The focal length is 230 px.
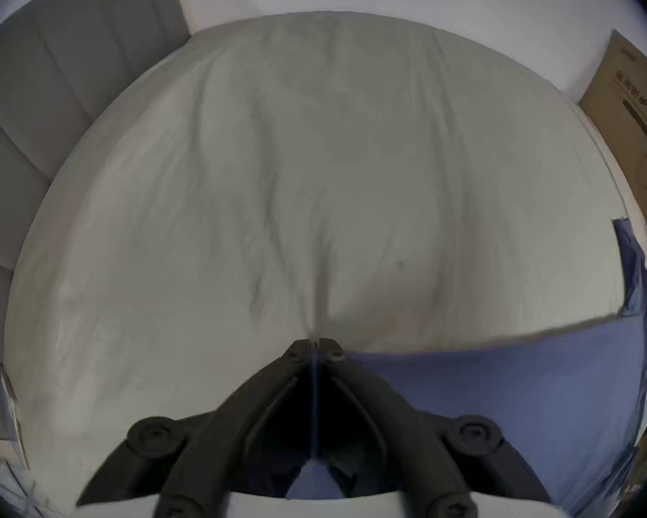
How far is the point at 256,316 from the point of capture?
0.119 metres

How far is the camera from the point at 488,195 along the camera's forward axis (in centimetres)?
14.8

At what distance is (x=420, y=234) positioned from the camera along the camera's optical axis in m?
0.136

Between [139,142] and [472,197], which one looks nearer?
[472,197]

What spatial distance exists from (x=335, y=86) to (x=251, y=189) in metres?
0.156

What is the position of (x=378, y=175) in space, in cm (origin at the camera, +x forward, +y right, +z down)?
(15.1, 3.9, -5.8)

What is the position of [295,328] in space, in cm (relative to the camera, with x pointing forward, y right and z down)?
(11.7, -1.4, 3.7)

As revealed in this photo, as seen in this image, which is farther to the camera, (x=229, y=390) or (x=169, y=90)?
(x=169, y=90)

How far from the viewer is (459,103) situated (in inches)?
7.59

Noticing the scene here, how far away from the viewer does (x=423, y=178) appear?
0.496 feet

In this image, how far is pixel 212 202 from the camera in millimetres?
145

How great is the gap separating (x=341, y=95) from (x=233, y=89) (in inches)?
4.96

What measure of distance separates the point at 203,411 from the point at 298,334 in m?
0.073

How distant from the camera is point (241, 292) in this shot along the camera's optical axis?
4.86 inches

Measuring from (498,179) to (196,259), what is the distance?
24.5cm

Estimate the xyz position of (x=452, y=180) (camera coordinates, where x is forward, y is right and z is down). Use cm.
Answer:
(15.1, 10.0, -5.9)

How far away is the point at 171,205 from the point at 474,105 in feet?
1.103

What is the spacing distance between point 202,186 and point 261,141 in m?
0.060

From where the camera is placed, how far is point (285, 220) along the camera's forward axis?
13.9 cm

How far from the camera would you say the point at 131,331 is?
11.3cm

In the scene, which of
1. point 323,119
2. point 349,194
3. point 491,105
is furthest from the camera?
point 491,105

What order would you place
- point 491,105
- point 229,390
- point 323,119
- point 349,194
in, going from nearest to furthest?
point 229,390
point 349,194
point 323,119
point 491,105

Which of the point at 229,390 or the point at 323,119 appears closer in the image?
the point at 229,390
